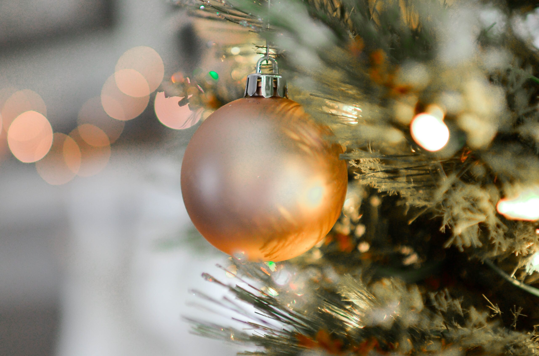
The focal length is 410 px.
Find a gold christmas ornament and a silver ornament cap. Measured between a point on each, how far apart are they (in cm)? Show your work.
Gold christmas ornament: pixel (263, 174), depth ≈ 13.6 cm
Silver ornament cap: pixel (266, 82), depth ≈ 15.7 cm
Difference in the image plane ≈ 3.6 cm
Depth difference = 15.7 - 13.6 = 2.1 cm
Total distance = √(difference in the image plane² + depth difference²) = √(3.6² + 2.1²) = 4.2 cm
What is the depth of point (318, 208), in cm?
14.3
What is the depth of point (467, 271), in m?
0.192
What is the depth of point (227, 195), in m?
0.139
